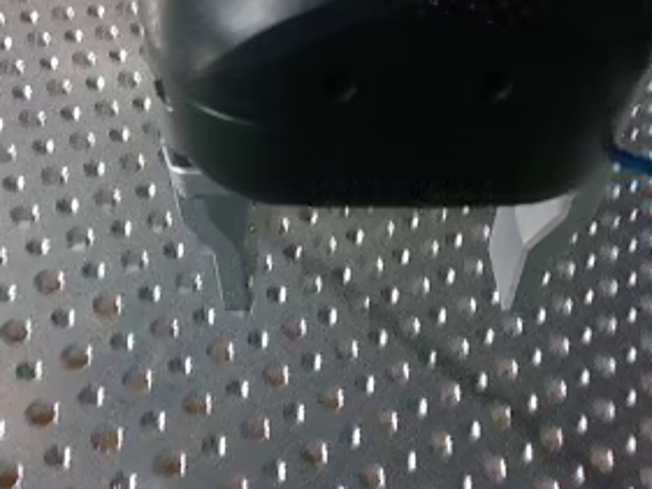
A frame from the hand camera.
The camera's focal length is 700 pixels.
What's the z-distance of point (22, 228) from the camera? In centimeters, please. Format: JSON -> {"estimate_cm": 24.0}
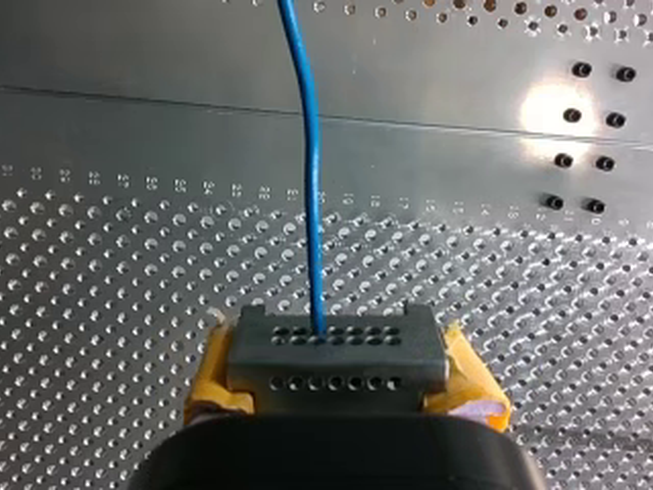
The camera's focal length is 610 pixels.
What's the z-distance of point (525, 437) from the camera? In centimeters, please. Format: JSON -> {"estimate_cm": 49.8}
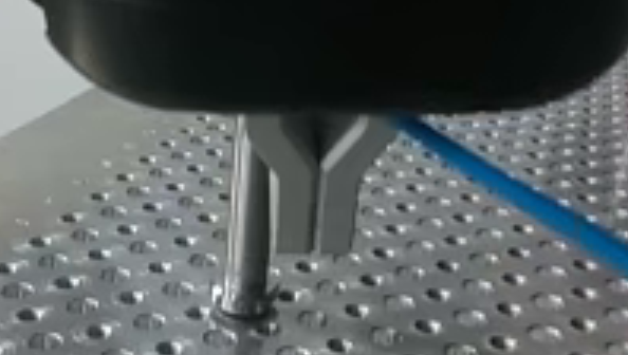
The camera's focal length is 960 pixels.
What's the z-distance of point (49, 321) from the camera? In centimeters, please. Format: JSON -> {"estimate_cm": 24.9}
